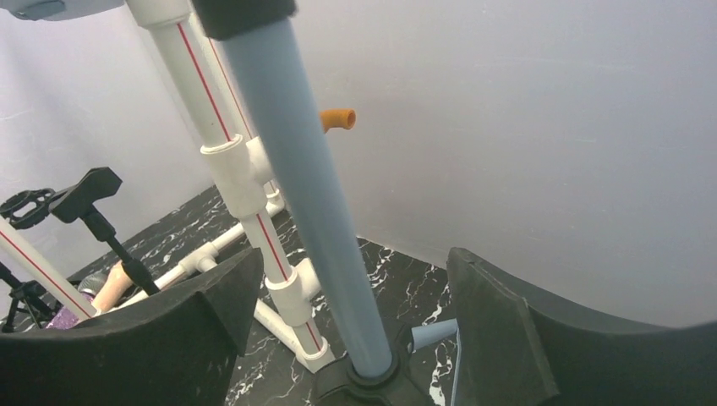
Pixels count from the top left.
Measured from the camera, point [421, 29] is 38 cm away.
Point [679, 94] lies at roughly 27 cm from the camera.
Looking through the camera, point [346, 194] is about 63 cm away.
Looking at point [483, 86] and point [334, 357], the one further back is point [334, 357].
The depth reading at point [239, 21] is 10 cm.
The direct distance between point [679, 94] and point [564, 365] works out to 32 cm.
